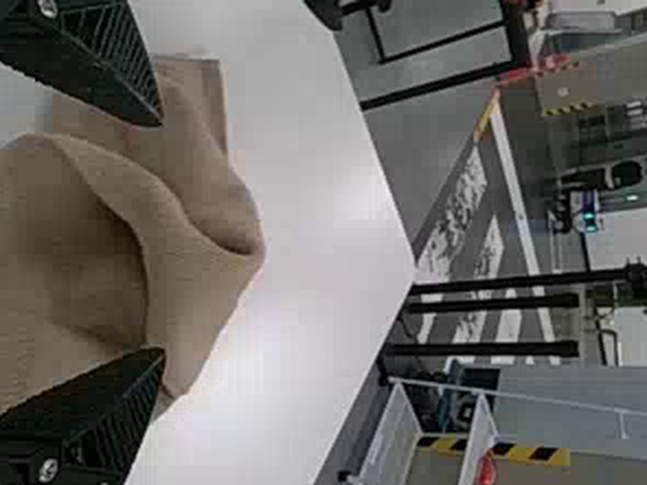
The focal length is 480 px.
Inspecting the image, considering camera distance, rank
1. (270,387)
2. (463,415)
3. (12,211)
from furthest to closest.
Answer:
(463,415) → (270,387) → (12,211)

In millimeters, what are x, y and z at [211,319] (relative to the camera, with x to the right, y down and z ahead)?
(-73, 50, 318)

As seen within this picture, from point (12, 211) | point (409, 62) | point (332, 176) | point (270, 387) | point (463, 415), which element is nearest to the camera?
point (12, 211)

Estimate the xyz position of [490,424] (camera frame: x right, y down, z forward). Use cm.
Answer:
(77.0, 84.0, 216.3)

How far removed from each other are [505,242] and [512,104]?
6.887 ft

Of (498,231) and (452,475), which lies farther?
(498,231)

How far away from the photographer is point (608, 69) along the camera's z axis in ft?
21.28

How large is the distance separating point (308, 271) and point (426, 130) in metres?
2.92

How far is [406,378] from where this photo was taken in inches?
99.84

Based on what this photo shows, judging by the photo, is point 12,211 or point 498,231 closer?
point 12,211

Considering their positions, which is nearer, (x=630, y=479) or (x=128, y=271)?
(x=128, y=271)

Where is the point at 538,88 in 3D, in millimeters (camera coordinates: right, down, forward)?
(3272, -2339, 7016)

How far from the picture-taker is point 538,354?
2024 mm

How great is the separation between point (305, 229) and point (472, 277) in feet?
11.18

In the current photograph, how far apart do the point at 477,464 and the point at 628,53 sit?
663.5 cm

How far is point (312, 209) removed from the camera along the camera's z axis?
1.957 ft

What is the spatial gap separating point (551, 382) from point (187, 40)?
103.76 inches

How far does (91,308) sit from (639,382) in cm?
269.2

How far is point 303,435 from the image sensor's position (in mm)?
528

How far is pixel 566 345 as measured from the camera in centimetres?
199.4

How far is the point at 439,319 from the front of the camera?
3.06 meters

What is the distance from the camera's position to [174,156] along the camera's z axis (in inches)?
14.41

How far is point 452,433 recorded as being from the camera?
2442 mm
